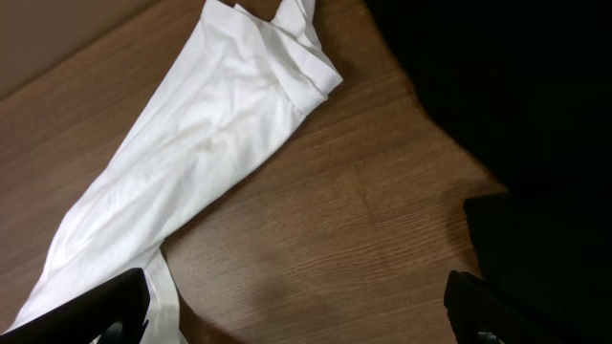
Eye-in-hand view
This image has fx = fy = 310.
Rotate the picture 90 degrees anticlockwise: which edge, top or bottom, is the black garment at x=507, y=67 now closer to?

top

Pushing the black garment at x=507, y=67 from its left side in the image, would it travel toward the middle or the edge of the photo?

the edge

